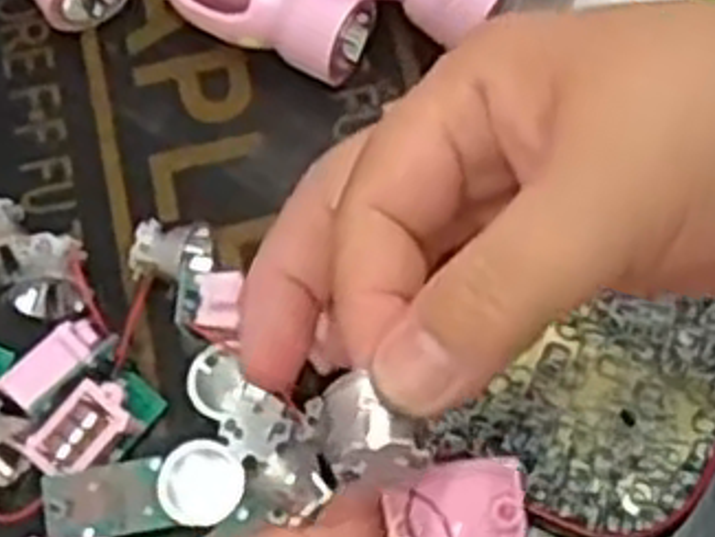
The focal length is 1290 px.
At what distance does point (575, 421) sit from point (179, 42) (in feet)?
0.582

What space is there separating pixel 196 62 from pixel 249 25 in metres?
0.027

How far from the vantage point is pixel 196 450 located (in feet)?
1.167

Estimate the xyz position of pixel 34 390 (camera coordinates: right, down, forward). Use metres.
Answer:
(-0.090, 0.034, 0.375)

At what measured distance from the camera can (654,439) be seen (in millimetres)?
366

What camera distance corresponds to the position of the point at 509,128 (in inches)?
10.46

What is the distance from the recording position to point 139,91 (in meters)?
0.425

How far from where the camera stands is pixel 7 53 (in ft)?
1.431

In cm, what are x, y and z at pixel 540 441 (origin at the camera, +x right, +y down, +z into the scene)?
(5.2, 4.9, 36.6)

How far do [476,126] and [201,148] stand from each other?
0.543 feet

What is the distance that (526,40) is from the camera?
262mm

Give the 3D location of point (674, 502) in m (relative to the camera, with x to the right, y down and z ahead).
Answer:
(0.089, 0.066, 0.354)

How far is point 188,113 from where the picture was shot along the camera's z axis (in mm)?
422

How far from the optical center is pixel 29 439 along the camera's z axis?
0.371 meters

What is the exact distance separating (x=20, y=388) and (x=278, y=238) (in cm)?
11.2

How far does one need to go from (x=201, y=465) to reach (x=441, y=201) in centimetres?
12.2

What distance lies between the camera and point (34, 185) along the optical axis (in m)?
0.421
